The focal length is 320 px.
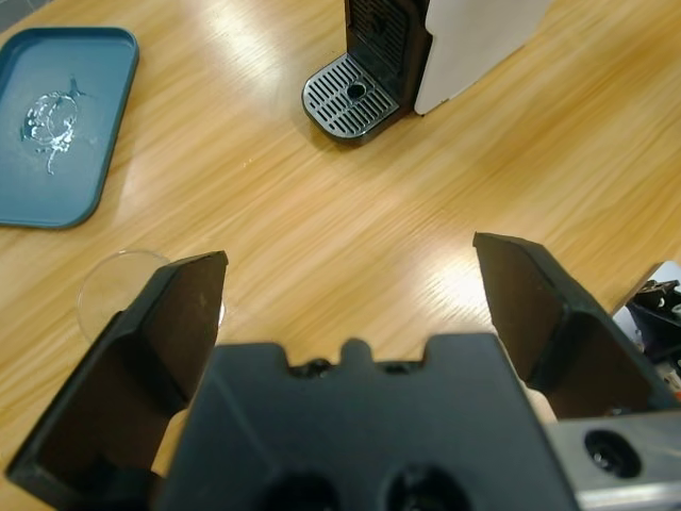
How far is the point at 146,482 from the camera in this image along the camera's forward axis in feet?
0.191

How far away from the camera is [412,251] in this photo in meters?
0.311

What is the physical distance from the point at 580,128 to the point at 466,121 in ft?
0.413

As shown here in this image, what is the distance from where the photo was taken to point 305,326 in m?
0.295

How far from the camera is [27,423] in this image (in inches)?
10.73

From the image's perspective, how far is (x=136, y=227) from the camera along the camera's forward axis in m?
0.310

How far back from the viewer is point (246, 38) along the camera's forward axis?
35.7 centimetres

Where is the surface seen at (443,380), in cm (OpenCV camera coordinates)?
(1.5, 1.7, 5.1)

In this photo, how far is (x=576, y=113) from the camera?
0.345m

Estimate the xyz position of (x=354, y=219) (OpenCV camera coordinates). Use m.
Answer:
(0.007, -0.056, 0.316)

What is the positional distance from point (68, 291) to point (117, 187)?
0.362ft

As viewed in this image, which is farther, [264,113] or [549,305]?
[264,113]

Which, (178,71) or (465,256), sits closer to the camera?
(465,256)

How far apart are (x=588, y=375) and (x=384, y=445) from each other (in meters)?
0.059

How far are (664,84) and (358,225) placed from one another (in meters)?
0.408

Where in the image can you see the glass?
(111,286)

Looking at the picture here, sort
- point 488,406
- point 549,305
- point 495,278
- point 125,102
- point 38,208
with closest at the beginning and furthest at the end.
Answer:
1. point 488,406
2. point 549,305
3. point 495,278
4. point 38,208
5. point 125,102

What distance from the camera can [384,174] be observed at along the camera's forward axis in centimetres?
32.7
